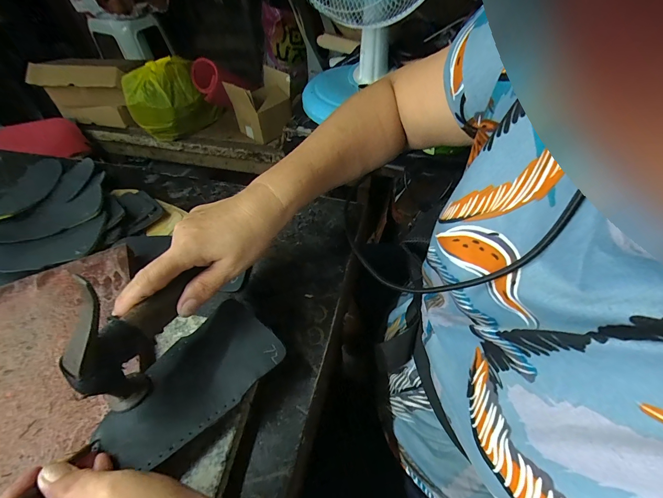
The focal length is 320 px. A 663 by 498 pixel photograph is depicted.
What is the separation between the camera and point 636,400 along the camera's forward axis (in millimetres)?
136

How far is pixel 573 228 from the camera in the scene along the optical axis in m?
0.177

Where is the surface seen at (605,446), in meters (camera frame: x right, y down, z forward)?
(0.118, 0.085, 0.136)

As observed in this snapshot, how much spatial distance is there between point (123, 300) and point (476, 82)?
319mm

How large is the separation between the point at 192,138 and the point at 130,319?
102.5 centimetres

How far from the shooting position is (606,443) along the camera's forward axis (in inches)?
5.39

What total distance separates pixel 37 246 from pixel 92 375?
282 millimetres

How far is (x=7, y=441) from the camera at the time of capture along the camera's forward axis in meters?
0.241

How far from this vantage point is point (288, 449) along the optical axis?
0.263 metres

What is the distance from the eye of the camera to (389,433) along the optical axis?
0.388m

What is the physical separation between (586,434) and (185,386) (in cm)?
26.9

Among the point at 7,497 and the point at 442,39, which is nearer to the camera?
the point at 7,497

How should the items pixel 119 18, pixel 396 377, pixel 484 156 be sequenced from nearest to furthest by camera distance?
pixel 484 156
pixel 396 377
pixel 119 18

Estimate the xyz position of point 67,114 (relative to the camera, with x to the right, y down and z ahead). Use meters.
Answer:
(-0.987, -0.504, 1.179)

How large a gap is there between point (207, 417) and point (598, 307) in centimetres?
26.7

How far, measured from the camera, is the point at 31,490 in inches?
7.25

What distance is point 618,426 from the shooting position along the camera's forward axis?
0.457 feet

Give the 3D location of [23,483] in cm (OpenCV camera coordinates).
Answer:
(-18.1, 13.7, 18.5)

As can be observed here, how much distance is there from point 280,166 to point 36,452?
29.4 cm

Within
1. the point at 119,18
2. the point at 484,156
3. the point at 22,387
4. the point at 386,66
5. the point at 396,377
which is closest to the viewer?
the point at 484,156

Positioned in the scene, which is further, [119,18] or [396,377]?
[119,18]

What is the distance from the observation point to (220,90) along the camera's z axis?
95.7cm

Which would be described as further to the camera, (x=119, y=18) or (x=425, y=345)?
(x=119, y=18)
